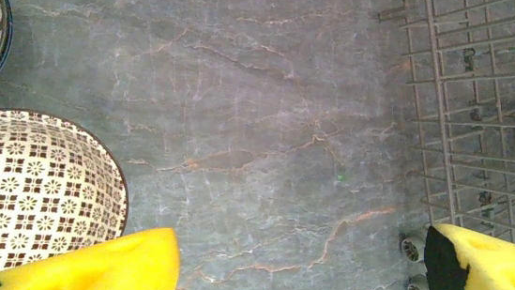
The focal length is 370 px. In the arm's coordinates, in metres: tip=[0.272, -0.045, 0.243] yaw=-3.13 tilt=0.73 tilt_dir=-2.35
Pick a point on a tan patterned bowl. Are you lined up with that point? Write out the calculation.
Tan patterned bowl: at (63, 189)
Going straight down, the gripper lands at: (147, 163)
Error right in the image: about -0.057 m
Error up in the image: about -0.013 m
Image right, in the arm's axes = (cos(yaw), sin(yaw)) = (cos(-3.13), sin(-3.13)) = (-1.000, -0.012)
Image up, in the arm's axes = (-sin(yaw), cos(yaw)) = (0.012, -1.000)
Move = error right * image right + error up * image up = -0.057 * (-1.000, -0.012) + (-0.013) * (0.012, -1.000) = (0.057, 0.014) m
Target = tip + move = (0.272, -0.045) + (0.057, 0.014) = (0.329, -0.031) m
Distance to move = sqrt(0.057^2 + 0.014^2) = 0.059 m
Lined up (within 0.02 m)? 0.059 >= 0.02, so no
